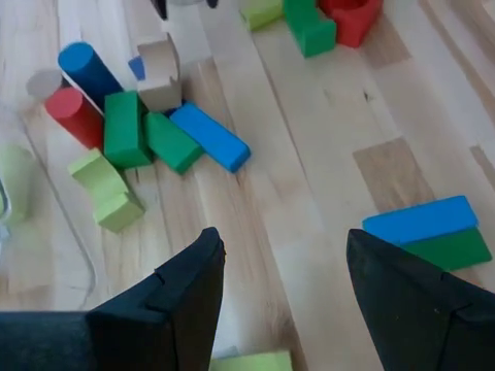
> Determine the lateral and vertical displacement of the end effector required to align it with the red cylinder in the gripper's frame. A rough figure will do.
151mm left, 26mm up.
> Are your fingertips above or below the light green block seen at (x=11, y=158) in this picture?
Below.
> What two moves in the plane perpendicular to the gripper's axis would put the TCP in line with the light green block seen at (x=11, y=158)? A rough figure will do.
243mm left, 24mm down.
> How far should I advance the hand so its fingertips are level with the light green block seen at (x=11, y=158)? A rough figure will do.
Approximately 209mm.
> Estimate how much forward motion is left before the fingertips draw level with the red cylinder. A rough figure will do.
Approximately 162mm.
